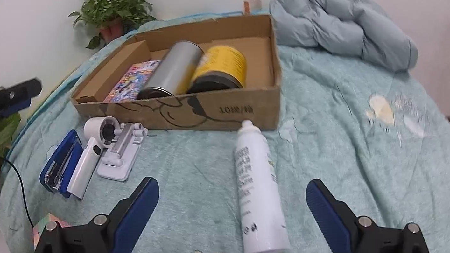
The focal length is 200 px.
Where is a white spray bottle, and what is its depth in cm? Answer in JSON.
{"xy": [262, 218], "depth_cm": 16.2}
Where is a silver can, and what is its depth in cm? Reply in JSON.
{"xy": [170, 79], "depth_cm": 28.5}
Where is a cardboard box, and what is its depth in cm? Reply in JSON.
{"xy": [223, 109], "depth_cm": 26.7}
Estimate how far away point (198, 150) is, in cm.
27.8
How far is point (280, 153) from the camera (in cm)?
25.5
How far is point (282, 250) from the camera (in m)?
0.149
